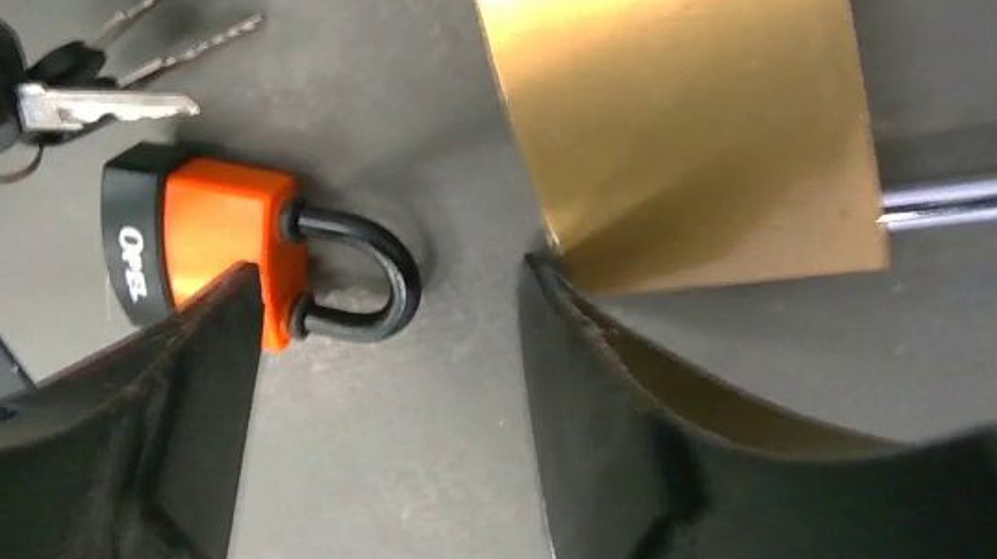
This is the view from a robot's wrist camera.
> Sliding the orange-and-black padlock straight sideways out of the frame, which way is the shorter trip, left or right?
left
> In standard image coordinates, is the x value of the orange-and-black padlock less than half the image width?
yes
